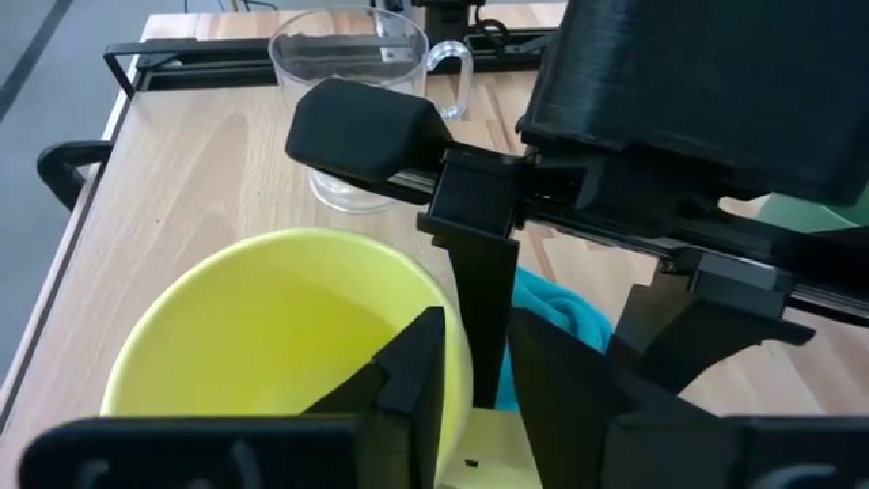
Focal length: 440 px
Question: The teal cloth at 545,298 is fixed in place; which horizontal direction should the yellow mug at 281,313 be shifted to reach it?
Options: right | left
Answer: right

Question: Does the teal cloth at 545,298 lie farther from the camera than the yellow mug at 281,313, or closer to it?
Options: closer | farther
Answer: farther

